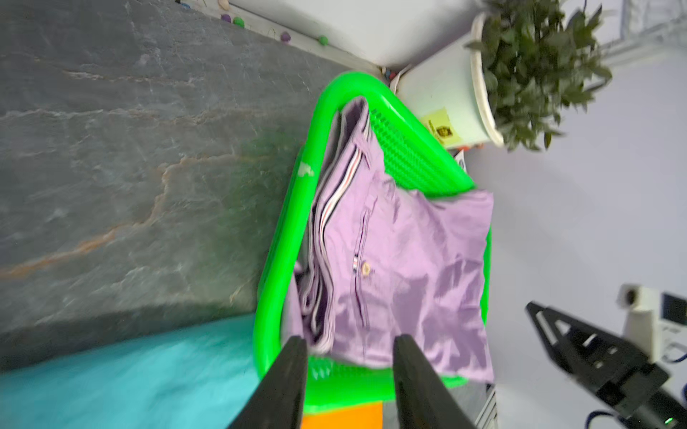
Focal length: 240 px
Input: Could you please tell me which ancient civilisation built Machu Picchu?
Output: The Inca
Input: What's the camera's distance to the surface at <88, 249>? Roughly is fine.
Output: ~0.17 metres
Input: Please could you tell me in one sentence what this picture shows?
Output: A robot's or hand-held gripper's dark fingers are near a green basket with a purple piece of clothing in it, on a dark veined surface near a potted plant.
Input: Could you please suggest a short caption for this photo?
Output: Purple garment in a green basket
Input: Tell me if the basket located at <286, 241> is farther away than the surface at <343, 144>.
Output: nope
Input: How far is the surface at <551, 87> from where the picture was taken? Roughly is fine.
Output: ~0.27 metres
Input: Depth to the surface at <155, 25>, please. Roughly is fine.
Output: ~0.20 metres
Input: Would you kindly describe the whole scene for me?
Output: A bright green basket holding a crumpled purple garment sits on a dark, stone-like surface with pale brown veins. A leafy plant in a white pot stands behind it, and there is teal material at the lower left. Dark gripper fingers reach in from the bottom edge, and some black and white equipment is visible on the right.
